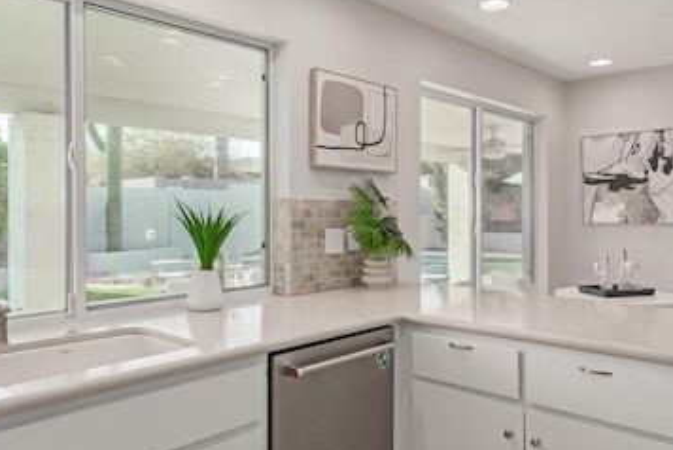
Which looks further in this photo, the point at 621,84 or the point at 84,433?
the point at 621,84

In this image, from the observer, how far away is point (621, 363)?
158 cm

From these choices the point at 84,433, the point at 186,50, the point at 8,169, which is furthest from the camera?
the point at 186,50

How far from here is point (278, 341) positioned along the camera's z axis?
1.69m

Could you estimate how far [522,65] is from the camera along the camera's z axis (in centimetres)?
448

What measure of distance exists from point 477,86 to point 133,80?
2.53 meters

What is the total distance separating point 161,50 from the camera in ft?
7.49

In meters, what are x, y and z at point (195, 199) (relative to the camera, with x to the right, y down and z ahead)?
(-0.60, -0.11, 2.40)

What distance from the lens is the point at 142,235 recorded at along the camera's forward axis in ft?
7.34

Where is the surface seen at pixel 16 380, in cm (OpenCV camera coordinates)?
(-92, 44, 163)

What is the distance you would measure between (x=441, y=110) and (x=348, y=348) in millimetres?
2426

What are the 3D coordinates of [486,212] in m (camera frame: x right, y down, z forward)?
(1.17, -0.10, 4.34)

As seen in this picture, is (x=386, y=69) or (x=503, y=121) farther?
(x=503, y=121)

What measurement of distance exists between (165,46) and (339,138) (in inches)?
37.1

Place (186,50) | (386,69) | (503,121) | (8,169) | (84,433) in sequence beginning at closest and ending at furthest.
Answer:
(84,433) < (8,169) < (186,50) < (386,69) < (503,121)

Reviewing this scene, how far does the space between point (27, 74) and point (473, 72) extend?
9.44 feet

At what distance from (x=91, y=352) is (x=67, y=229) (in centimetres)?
48

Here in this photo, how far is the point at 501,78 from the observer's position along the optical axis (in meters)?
4.21

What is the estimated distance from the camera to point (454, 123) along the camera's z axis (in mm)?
4005

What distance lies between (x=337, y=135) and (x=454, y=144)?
1.49m

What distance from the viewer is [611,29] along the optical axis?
3590 mm

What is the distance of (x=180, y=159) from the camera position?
2.35 m

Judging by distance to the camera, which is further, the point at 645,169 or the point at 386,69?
the point at 645,169
